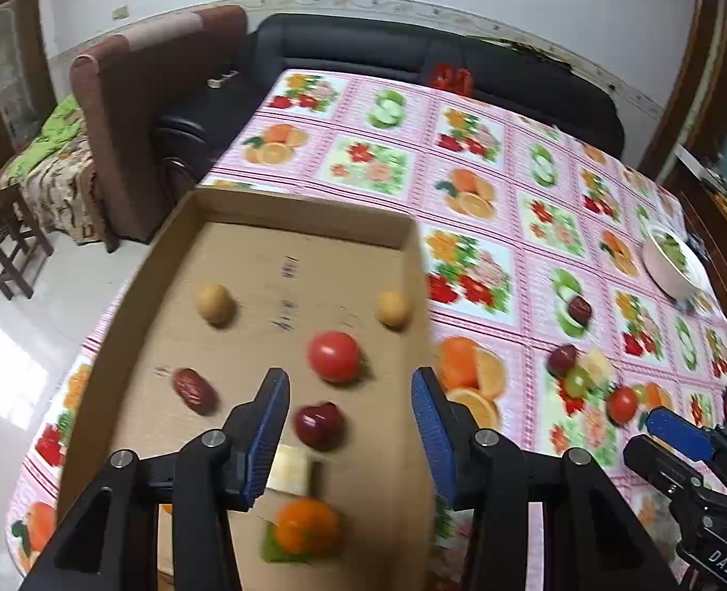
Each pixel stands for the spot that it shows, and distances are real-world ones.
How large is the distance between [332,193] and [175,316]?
7.95 inches

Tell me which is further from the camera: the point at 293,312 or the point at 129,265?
the point at 129,265

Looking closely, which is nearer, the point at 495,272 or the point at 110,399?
the point at 110,399

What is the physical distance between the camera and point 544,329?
0.881ft

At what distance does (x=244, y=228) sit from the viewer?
0.282m

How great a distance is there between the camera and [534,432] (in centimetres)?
20.9

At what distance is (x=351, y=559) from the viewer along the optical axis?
14.2 centimetres

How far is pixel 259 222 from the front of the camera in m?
0.282

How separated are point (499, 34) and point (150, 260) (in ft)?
5.593

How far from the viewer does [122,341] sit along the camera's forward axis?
0.178 metres

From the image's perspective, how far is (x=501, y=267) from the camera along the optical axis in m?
0.305

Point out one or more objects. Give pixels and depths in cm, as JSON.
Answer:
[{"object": "shallow brown cardboard tray", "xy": [281, 209], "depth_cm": 27.2}, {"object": "dark red plum", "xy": [319, 424], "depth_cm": 17.0}]

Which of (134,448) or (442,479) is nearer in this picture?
(442,479)

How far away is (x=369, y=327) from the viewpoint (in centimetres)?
24.1

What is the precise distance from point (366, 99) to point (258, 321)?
0.363 metres

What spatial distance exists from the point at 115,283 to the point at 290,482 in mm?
1414

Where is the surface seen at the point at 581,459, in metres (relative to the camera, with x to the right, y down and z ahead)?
(0.058, 0.043, 0.063)

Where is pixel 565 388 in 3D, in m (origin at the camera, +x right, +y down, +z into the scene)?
(0.171, 0.079, 0.228)
